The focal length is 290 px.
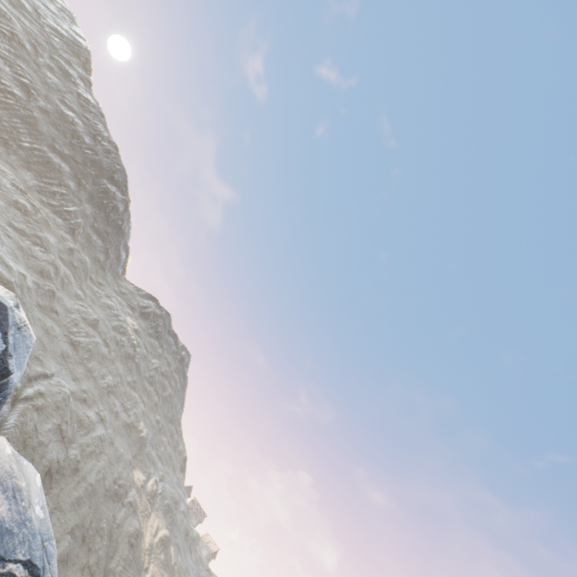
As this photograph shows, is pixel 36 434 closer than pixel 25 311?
Yes

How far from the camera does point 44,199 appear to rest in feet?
192

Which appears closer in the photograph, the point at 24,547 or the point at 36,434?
the point at 24,547

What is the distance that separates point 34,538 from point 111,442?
39380mm

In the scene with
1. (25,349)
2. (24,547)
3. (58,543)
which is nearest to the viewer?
(24,547)

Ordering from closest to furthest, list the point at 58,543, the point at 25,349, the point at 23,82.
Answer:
1. the point at 25,349
2. the point at 58,543
3. the point at 23,82

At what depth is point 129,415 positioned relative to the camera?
56.2 meters

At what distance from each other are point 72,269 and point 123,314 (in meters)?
21.3

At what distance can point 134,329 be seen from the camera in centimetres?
7910

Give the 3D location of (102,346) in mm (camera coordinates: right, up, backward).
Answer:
(-35947, -11065, -55828)

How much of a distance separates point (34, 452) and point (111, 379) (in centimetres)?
2925

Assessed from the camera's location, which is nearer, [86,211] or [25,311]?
[25,311]

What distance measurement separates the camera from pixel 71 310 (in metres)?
50.5

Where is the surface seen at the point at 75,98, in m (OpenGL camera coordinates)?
(-54.25, 47.95, -73.32)

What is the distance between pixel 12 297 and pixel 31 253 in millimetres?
39606

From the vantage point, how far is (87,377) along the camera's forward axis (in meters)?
45.5

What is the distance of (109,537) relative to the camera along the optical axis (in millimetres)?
33441

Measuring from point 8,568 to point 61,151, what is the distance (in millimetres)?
81073

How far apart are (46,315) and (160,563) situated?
1568 inches

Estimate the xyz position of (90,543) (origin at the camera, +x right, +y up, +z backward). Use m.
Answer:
(-20.26, -25.95, -29.67)

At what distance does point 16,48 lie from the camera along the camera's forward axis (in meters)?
58.7

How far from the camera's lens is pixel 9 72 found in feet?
183

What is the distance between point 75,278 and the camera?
59.0 metres
